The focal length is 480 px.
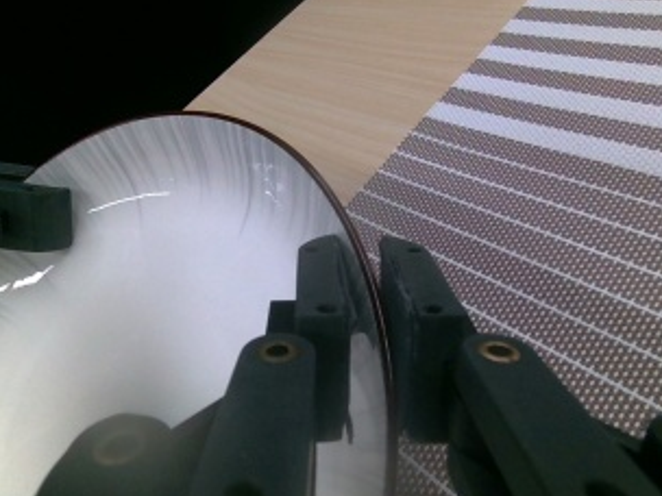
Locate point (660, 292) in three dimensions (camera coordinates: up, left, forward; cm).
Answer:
(-1.3, -9.8, 14.3)

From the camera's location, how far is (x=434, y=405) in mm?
79

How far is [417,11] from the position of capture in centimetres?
28.6

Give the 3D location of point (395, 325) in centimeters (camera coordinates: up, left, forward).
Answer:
(-1.4, -1.2, 8.6)

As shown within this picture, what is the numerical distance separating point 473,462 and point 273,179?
0.320ft

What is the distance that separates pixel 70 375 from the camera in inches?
6.54

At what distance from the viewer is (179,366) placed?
0.160 metres

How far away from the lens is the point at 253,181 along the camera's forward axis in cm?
14.8

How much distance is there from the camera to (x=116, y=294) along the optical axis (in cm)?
17.1

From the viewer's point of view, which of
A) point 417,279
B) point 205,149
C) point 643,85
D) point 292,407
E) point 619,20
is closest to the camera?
point 292,407

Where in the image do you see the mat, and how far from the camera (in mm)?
(621, 205), 164 mm

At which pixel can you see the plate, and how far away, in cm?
[127, 346], 16.5 cm

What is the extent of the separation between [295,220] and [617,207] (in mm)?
112

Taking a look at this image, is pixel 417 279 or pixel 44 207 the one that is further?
pixel 44 207

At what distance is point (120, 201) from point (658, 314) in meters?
0.178

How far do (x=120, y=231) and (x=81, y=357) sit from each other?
0.156 ft

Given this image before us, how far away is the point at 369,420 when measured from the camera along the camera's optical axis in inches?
3.47

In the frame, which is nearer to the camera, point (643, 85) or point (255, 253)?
point (255, 253)

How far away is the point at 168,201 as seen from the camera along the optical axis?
166 millimetres
